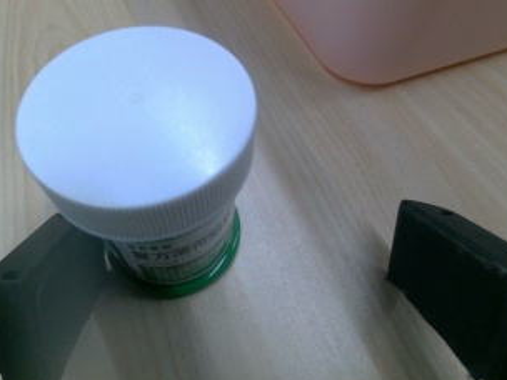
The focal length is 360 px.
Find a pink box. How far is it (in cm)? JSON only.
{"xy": [381, 40], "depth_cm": 11.5}
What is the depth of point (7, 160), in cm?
12.2
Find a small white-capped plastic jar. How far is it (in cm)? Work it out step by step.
Position in the image: (137, 115)
Edges: (76, 224), (242, 67)
Size in the image = sqrt((242 - 76)**2 + (224 - 67)**2) = 228 px
True size ~ 3.9 cm
Distance = focal length * true size / size in the image = 360 * 3.9 / 228 = 6.2 cm
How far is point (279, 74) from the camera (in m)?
0.139
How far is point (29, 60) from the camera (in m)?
0.146
